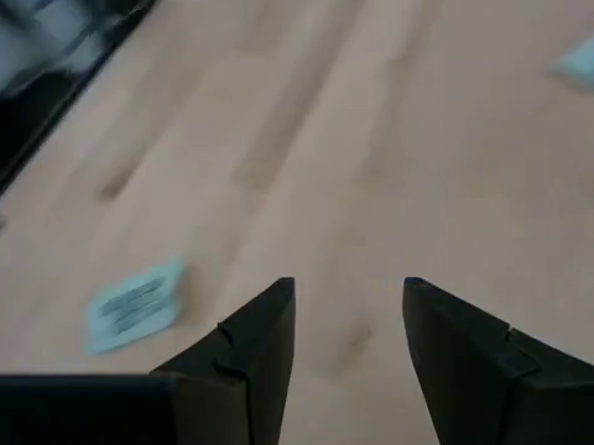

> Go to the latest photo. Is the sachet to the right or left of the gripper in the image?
left
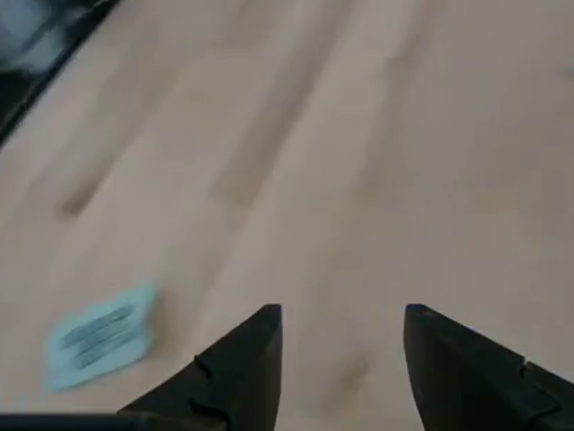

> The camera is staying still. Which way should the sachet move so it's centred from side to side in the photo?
right
